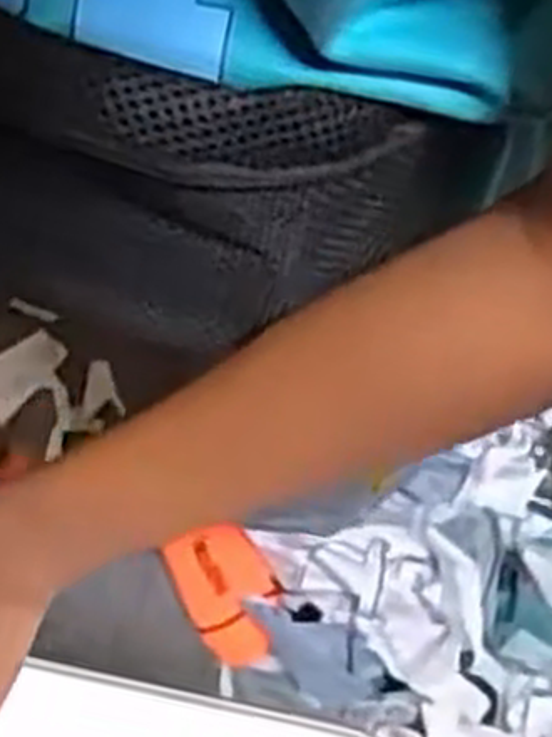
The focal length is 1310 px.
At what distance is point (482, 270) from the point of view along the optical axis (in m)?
0.37

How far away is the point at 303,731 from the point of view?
1.879 feet

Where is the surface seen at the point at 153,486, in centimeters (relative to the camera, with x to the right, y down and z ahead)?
(-4.2, 4.0, 44.3)

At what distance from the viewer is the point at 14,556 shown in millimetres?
469

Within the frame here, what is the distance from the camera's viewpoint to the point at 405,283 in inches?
15.46

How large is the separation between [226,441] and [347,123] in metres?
0.11

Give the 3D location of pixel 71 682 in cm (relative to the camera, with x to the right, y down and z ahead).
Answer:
(-9.1, 14.0, 57.0)

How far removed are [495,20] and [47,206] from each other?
0.17m

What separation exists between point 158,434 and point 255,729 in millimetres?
193

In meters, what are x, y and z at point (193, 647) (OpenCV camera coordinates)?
(-0.085, 0.286, 1.323)

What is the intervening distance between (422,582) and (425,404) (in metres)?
0.91

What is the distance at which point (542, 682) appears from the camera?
49.88 inches

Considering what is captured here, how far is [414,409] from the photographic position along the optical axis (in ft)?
1.28

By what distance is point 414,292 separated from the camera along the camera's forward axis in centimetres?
38.9

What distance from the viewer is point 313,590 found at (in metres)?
1.28

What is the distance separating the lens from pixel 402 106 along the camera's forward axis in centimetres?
38.0
